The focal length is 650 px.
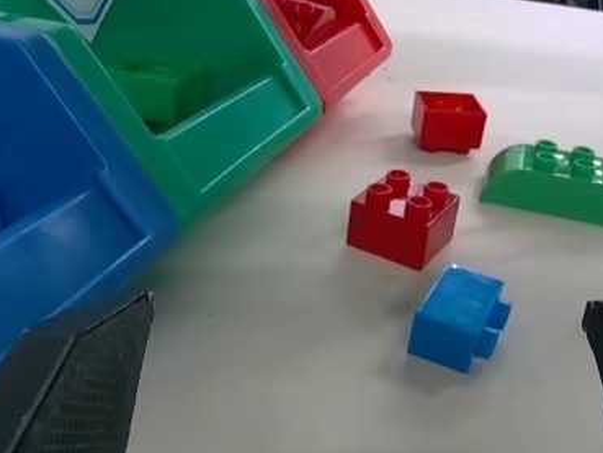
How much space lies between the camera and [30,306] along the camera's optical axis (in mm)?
140

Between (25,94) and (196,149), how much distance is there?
53 millimetres

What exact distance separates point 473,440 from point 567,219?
0.14 meters

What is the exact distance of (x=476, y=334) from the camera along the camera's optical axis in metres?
0.17

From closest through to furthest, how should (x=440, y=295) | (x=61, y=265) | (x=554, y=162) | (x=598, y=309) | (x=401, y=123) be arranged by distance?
(x=598, y=309) < (x=61, y=265) < (x=440, y=295) < (x=554, y=162) < (x=401, y=123)

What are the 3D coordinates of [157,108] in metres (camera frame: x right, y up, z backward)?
(-0.059, 0.048, -0.272)

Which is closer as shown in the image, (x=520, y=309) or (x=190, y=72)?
(x=520, y=309)

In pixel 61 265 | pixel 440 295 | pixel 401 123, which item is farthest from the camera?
pixel 401 123

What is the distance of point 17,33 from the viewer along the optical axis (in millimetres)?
169

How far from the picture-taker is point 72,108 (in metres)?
0.17

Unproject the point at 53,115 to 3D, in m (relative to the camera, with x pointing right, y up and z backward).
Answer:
(-0.064, 0.028, -0.170)

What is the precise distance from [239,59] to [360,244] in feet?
0.33

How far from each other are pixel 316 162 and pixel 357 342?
0.13 metres

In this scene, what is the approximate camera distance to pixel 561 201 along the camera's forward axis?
27.0 cm

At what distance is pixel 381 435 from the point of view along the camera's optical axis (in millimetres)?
158

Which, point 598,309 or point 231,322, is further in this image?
point 231,322

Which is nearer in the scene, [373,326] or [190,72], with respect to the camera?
[373,326]

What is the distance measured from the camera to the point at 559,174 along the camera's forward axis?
0.27 m

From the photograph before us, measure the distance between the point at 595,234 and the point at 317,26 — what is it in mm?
164

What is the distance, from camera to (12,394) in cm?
6.6

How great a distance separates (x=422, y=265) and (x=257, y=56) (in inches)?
4.53

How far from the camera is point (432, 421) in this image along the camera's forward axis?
163 millimetres

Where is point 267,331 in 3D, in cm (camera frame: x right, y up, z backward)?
(-1.0, -3.2, -19.2)
